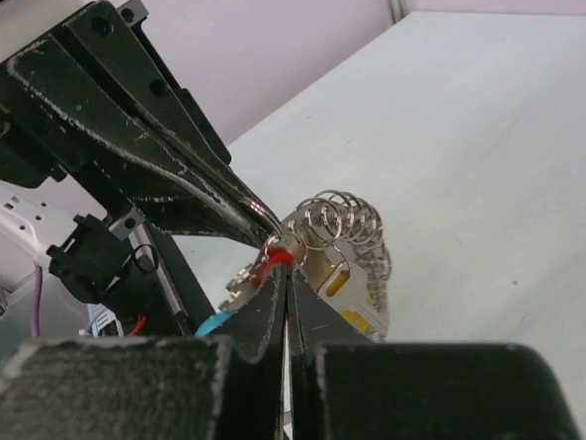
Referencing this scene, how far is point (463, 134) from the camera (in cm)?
51.3

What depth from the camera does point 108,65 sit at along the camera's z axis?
163mm

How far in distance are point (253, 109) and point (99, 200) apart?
65.6 cm

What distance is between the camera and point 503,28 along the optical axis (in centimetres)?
65.8

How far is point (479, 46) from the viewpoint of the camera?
0.647m

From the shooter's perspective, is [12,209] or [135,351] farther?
[12,209]

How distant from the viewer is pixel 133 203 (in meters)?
0.198

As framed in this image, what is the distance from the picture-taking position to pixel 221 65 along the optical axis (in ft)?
2.456

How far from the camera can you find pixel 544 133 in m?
0.458

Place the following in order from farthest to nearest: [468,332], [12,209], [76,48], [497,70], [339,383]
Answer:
1. [497,70]
2. [12,209]
3. [468,332]
4. [76,48]
5. [339,383]

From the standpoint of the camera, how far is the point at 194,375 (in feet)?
0.107

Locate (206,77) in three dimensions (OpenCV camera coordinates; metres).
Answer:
(-0.167, -0.273, 0.744)

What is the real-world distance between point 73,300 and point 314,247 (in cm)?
60.0

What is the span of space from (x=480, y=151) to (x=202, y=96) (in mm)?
518

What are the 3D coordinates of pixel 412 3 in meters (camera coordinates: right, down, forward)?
(0.262, -0.475, 0.852)

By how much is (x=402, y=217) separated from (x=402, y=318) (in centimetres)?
13.4

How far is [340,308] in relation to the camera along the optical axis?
0.165 metres

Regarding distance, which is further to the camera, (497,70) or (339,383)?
(497,70)

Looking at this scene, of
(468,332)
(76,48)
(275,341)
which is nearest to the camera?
(275,341)

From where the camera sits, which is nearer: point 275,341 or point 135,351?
point 135,351

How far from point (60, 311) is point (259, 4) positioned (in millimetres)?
648

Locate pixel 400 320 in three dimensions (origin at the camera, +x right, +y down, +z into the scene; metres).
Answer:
(0.103, 0.096, 0.368)

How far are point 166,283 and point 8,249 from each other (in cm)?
37.3
